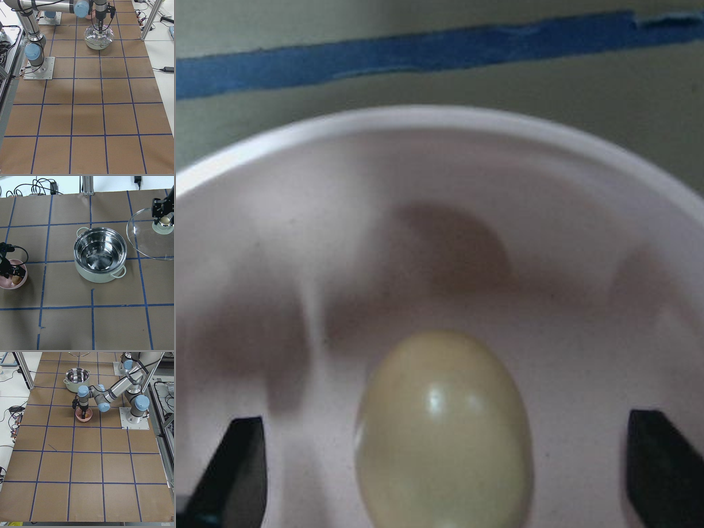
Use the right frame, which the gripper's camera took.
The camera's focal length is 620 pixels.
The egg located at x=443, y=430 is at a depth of 15 centimeters.
